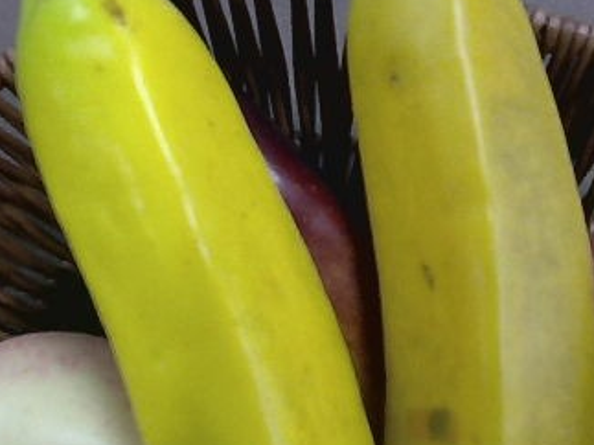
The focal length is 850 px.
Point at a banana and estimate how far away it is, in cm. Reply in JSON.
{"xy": [480, 234], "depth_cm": 13.8}
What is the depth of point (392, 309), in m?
0.15
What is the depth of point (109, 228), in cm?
13.5
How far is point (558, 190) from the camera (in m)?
0.14
